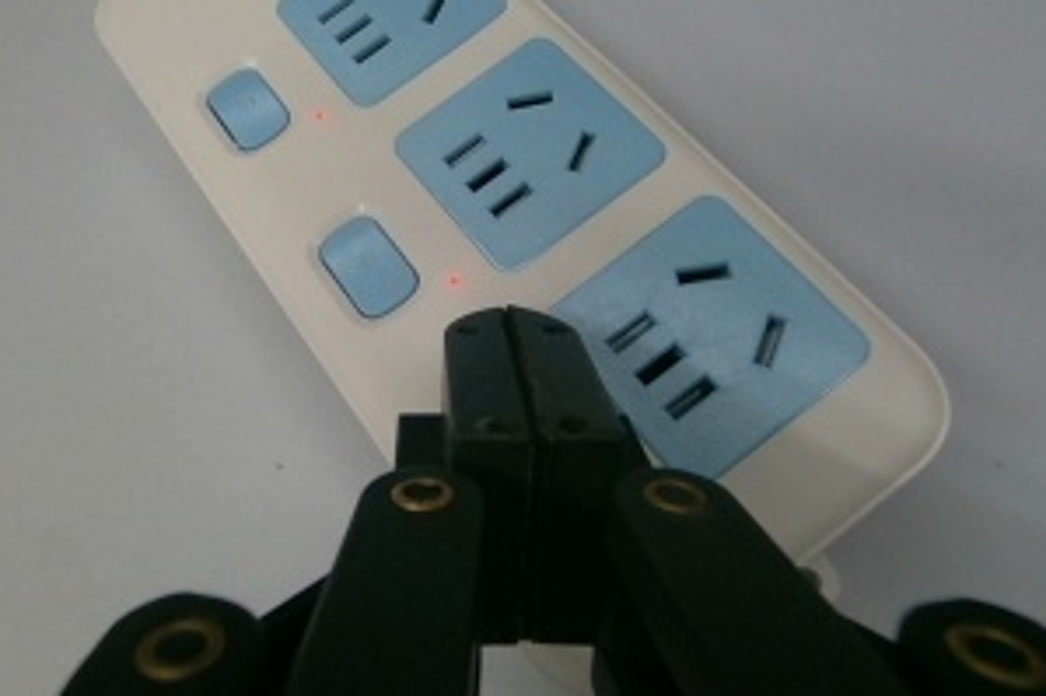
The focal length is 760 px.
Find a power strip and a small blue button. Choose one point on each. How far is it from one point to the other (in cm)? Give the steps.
Power strip: at (446, 173), depth ≈ 12.9 cm
Small blue button: at (362, 257), depth ≈ 12.6 cm
Difference across the image ≈ 2.0 cm
Depth difference = 12.9 - 12.6 = 0.3 cm
Distance = √(difference across the image² + depth difference²) = √(2.0² + 0.3²) = 2.0 cm
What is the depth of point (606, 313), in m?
0.116
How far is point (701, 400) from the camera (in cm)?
10.9
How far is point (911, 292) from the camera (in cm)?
13.7
